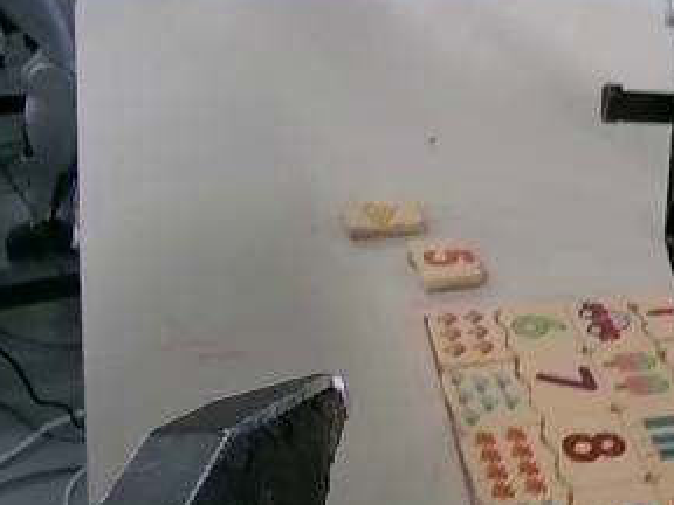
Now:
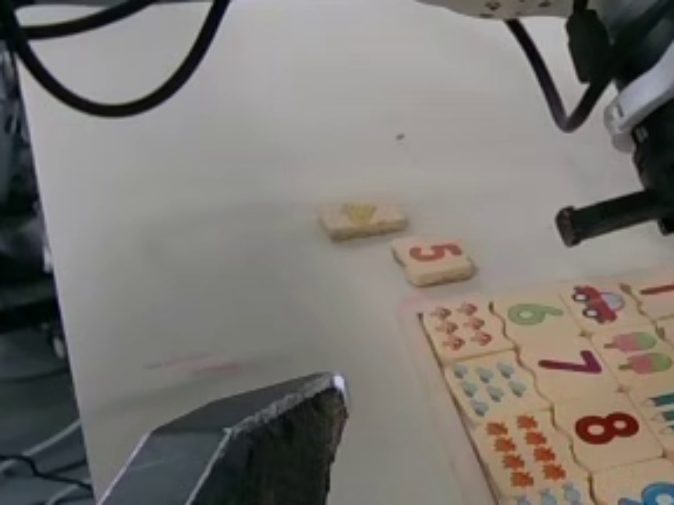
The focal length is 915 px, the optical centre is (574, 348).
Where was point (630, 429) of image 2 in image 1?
[617, 449]
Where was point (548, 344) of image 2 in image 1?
[548, 358]
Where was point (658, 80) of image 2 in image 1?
moved
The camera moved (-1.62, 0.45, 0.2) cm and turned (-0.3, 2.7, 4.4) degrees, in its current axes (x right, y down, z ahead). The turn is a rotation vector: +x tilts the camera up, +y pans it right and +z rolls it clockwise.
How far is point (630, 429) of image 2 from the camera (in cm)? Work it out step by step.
Same point in image 1: (617, 449)
Lens distortion: small
With the camera's turn undone = (617, 449) rotated by (0.3, -2.7, -4.4) degrees = (581, 442)
Parallax in x = 581 − 630 = -49 px
Pixels from centre = 581 − 574 = 7 px
Depth = (focal length × move right − pixels from centre × move ahead) / parallax = (915 × (-1.62) − 7 × 0.2) / (-49) = (-1482.3 − 1.4) / (-49) = -1483.7 / (-49) = 30.3 cm
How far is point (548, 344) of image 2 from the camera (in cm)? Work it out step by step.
Same point in image 1: (548, 358)
Lens distortion: small
With the camera's turn undone = (548, 358) rotated by (0.3, -2.7, -4.4) degrees = (505, 357)
Parallax in x = 505 − 548 = -43 px
Pixels from centre = 505 − 574 = -69 px
Depth = (focal length × move right − pixels from centre × move ahead) / parallax = (915 × (-1.62) − (-69) × 0.2) / (-43) = (-1482.3 − (-13.8)) / (-43) = -1468.5 / (-43) = 34.2 cm
